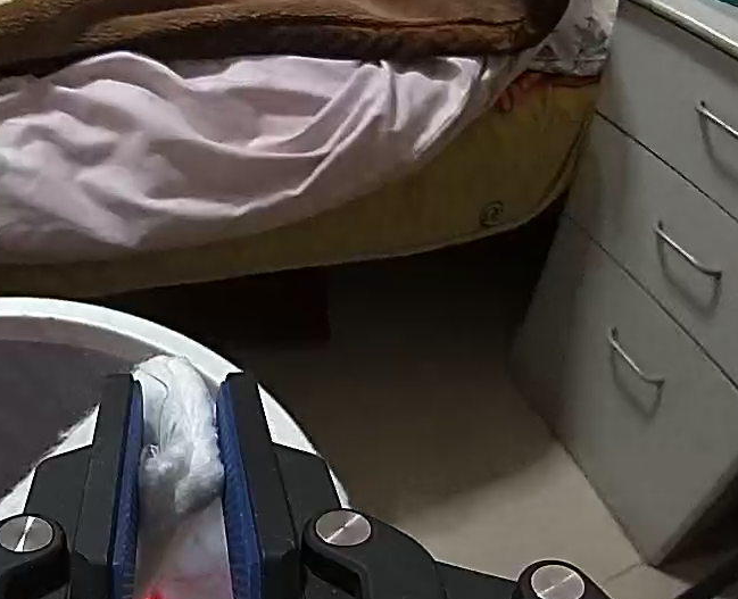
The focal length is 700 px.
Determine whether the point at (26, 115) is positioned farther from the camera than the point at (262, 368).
No.
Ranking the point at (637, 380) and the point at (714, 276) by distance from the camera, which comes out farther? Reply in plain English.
Out of the point at (637, 380) and the point at (714, 276), the one further from the camera is the point at (637, 380).
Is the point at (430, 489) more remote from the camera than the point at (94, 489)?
Yes.
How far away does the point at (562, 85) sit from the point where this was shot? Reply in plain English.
Relative to the camera, the point at (562, 85) sits at a depth of 746 mm.
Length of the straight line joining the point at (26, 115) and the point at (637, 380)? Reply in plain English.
The point at (637, 380) lies at a distance from the point at (26, 115) of about 694 mm.
